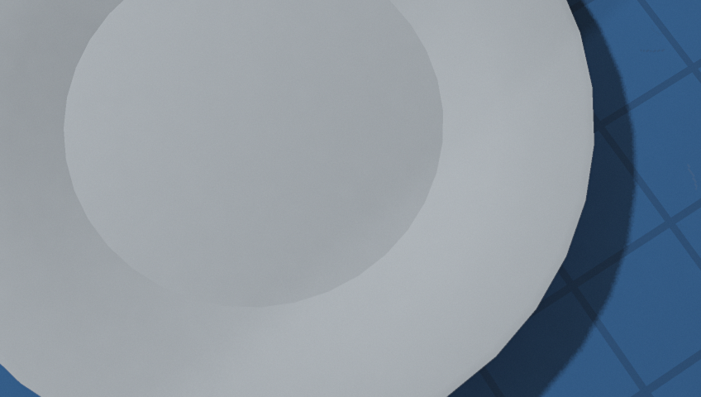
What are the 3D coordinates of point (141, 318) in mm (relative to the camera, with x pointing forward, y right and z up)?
(339, -70, -40)

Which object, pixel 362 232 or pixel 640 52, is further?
pixel 640 52

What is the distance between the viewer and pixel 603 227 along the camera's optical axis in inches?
14.13

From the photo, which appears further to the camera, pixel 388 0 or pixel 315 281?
pixel 388 0

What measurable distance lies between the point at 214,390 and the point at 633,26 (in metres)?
0.204

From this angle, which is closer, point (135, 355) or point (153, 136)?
point (135, 355)

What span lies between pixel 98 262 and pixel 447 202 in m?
0.122

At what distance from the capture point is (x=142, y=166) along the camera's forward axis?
35.7 centimetres

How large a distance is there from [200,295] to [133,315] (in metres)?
0.023

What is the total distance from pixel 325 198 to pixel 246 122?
4.0cm

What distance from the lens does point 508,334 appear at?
1.076 ft

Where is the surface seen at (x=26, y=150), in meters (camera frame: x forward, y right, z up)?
(0.354, -0.114, 0.017)

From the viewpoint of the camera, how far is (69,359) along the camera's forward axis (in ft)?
1.073

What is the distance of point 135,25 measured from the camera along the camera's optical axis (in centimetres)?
37.1

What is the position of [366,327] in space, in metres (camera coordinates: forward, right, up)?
(0.338, 0.005, -0.043)

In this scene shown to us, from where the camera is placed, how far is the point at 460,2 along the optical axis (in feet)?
1.211

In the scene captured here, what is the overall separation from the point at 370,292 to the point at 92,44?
0.137m

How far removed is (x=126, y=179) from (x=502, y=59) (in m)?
0.141

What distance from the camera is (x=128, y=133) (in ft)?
1.183

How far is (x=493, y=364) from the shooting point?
1.134 feet

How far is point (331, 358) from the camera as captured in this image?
1.094 feet
